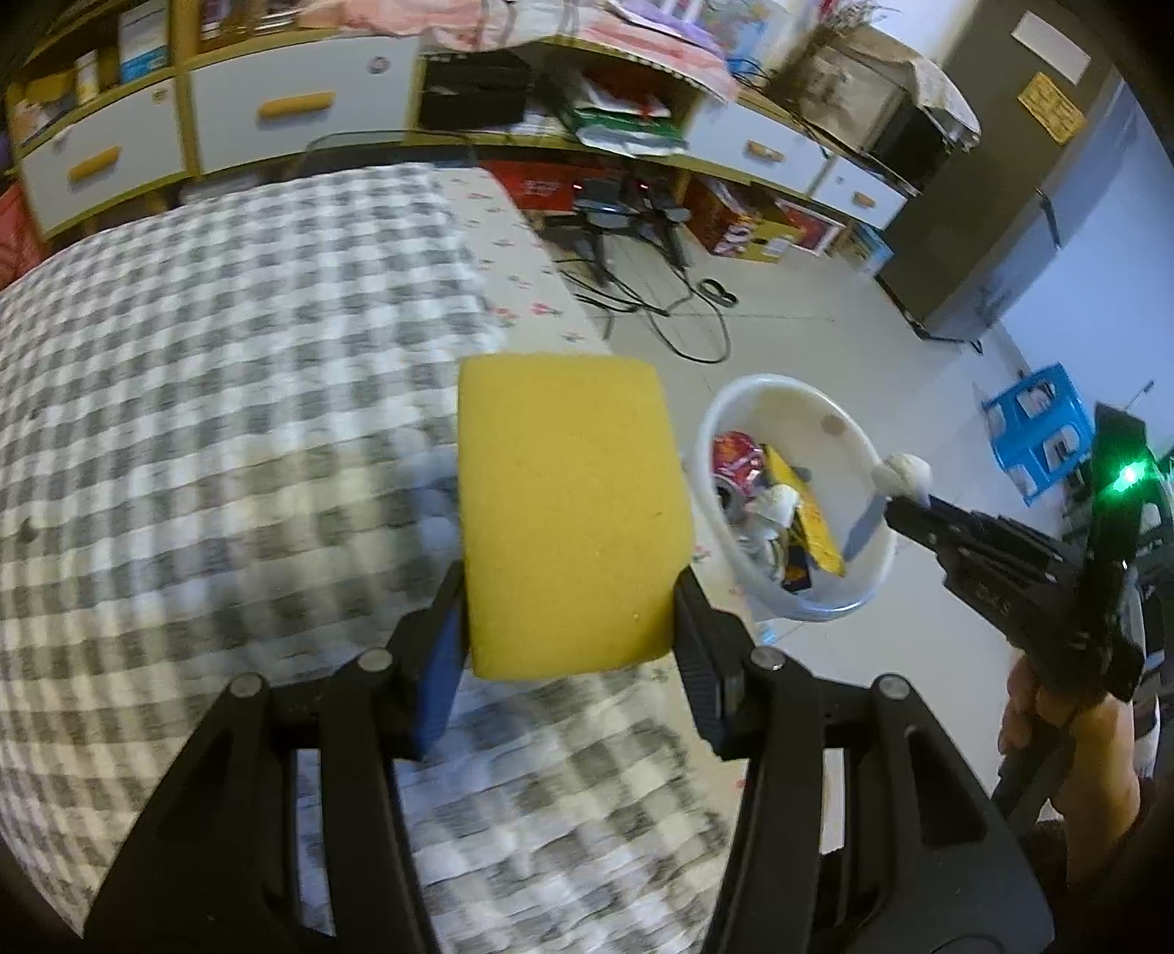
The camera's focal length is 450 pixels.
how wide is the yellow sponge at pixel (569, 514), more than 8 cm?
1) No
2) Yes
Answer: 1
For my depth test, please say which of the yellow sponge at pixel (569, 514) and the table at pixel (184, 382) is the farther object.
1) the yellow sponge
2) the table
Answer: 2
